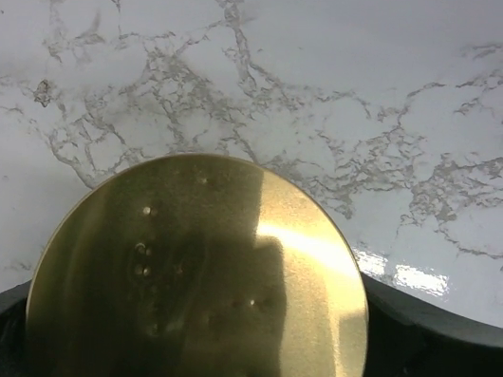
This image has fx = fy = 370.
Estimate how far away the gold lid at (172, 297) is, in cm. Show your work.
True size: about 7.9 cm
Opposite edges: (27, 297), (364, 297)
Size in the image = 364 - 27 = 337 px
Depth = focal length * true size / size in the image = 370 * 7.9 / 337 = 8.7 cm
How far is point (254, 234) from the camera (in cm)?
8.8
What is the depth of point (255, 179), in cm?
9.2
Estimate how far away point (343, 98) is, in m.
0.166
